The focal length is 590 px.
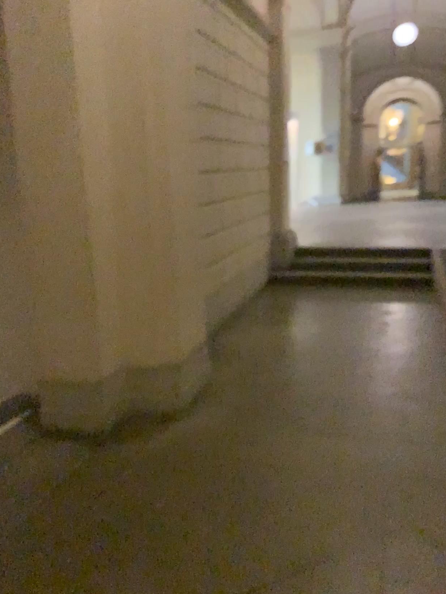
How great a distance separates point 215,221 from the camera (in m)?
4.19

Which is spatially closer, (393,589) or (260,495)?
(393,589)

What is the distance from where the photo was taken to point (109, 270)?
3363 millimetres

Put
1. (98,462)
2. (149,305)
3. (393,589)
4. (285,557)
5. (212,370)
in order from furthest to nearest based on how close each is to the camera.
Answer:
(212,370) > (149,305) > (98,462) > (285,557) > (393,589)

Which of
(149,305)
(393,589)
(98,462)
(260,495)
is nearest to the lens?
(393,589)

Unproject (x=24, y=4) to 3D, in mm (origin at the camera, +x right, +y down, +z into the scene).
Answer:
(-997, -1472, 2946)

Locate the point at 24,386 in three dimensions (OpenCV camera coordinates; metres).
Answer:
(-1.31, 0.59, 3.89)

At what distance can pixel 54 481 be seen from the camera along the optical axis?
9.42 ft

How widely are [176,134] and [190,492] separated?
191cm

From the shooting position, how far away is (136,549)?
7.68ft

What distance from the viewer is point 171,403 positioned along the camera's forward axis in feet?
11.7

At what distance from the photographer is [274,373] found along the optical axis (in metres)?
4.30

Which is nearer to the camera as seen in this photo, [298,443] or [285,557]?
[285,557]

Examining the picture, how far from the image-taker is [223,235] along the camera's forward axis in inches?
177

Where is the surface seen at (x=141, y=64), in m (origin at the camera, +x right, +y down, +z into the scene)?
(-0.45, -1.28, 3.21)

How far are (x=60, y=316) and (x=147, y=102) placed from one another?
1.28 m

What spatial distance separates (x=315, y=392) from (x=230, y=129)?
7.40 ft

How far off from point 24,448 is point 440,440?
2269mm

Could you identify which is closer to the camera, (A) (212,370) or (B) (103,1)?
(B) (103,1)

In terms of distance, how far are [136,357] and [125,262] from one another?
57 centimetres

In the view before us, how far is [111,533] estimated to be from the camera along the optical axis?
2450mm

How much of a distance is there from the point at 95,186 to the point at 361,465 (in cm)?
204

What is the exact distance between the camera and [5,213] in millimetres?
3651
